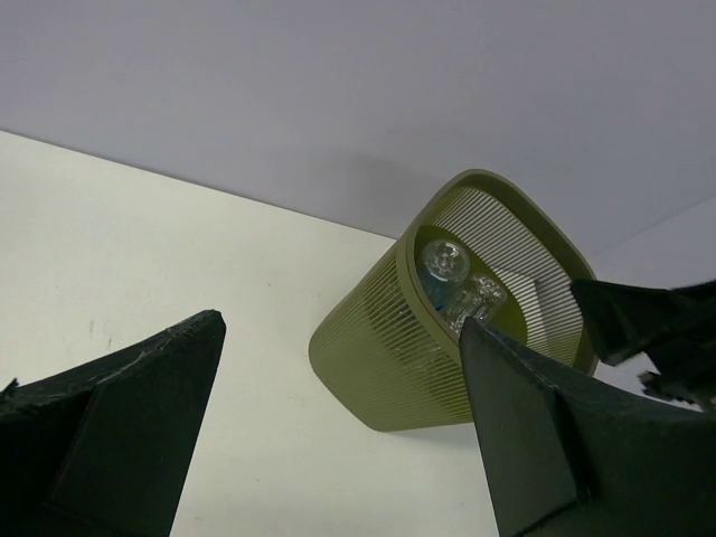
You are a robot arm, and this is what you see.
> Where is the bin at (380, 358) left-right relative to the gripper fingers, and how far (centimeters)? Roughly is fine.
Looks like 3 cm to the right.
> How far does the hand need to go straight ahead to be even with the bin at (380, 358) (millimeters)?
157 mm along the approach axis.
